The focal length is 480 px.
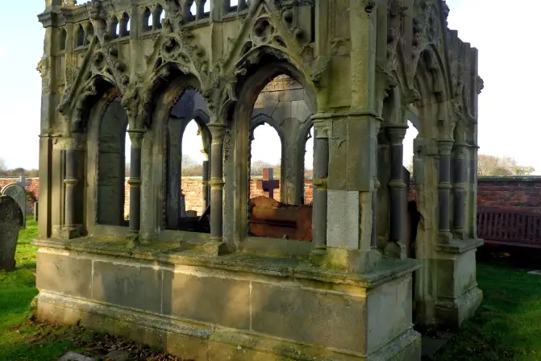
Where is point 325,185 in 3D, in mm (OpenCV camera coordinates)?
(555, 52, 4930)

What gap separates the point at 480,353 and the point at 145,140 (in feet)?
16.3

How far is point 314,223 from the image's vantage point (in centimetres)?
501

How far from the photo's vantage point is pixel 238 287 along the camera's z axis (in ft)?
17.0

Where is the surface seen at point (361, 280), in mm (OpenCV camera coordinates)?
(817, 906, 4388)

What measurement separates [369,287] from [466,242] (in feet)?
11.9

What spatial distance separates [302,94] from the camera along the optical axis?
1077 cm

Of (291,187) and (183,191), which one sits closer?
(291,187)

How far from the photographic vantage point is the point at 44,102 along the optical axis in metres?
7.09

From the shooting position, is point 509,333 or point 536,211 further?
point 536,211

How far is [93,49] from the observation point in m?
6.62

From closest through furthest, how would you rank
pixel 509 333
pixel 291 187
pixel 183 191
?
pixel 509 333 → pixel 291 187 → pixel 183 191

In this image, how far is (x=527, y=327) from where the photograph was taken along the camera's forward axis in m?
6.88

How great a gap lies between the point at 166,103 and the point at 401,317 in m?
3.89

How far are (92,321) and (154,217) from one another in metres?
1.66

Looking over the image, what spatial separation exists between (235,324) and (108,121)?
3722mm

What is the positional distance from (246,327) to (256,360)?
0.36 metres

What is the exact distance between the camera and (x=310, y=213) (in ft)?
21.8

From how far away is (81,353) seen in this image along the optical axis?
18.2 ft

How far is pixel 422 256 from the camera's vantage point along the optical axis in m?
7.12

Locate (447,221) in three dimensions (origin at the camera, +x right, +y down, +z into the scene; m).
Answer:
(2.57, 0.60, 7.16)

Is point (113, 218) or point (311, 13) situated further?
point (113, 218)

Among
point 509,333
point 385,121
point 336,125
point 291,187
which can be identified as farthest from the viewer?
point 291,187
